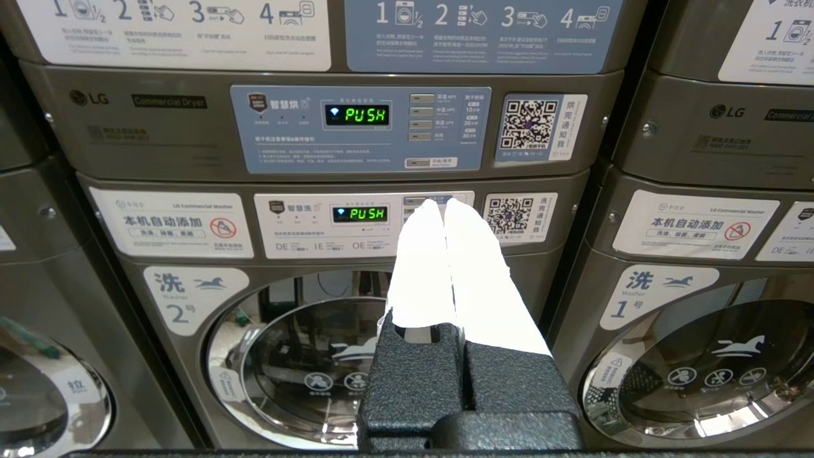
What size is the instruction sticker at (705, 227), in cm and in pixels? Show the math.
Physical span ≈ 19.6 cm
Edge pixels: (622, 220), (761, 232)
Span in pixels = √((761 - 622)² + (232 - 220)²) = 140 px
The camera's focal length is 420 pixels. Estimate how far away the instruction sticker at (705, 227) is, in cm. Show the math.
Depth = focal length · physical span / span in pixels = 420 · 19.6 / 140 = 58.8 cm
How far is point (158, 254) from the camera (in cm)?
56.8
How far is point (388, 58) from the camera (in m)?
0.43
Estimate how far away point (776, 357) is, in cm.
81.3
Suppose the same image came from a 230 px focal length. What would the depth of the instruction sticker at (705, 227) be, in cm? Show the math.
Depth = focal length · physical span / span in pixels = 230 · 19.6 / 140 = 32.2 cm
